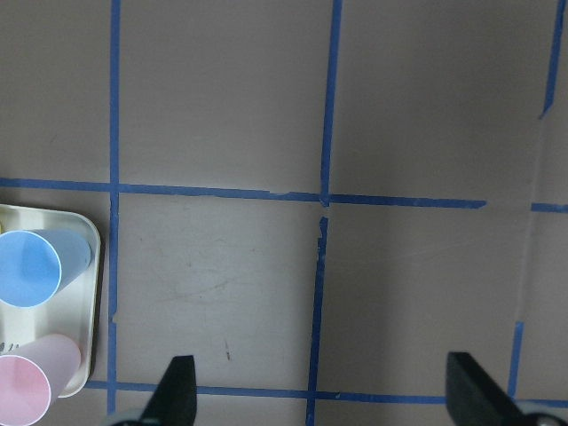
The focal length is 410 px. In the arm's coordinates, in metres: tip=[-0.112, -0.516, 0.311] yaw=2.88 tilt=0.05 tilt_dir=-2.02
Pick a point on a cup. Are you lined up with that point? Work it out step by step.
Cup: at (42, 261)
Where the gripper would land: (296, 247)
Error right in the image ≈ -0.284 m
Error up in the image ≈ -0.007 m
Image right, in the arm's axes = (cos(yaw), sin(yaw)) = (cos(2.88), sin(2.88)) = (-0.966, 0.259)
Image up, in the arm's axes = (-sin(yaw), cos(yaw)) = (-0.259, -0.966)
Move = error right × image right + error up × image up = -0.284 × (-0.966, 0.259) + (-0.007) × (-0.259, -0.966) = (0.276, -0.067) m
Goal = tip + move = (-0.112, -0.516) + (0.276, -0.067) = (0.164, -0.583) m
Distance to move = √(0.276² + (-0.067)²) = 0.284 m
Lined up (within 0.02 m)? 0.284 ≥ 0.02, so no
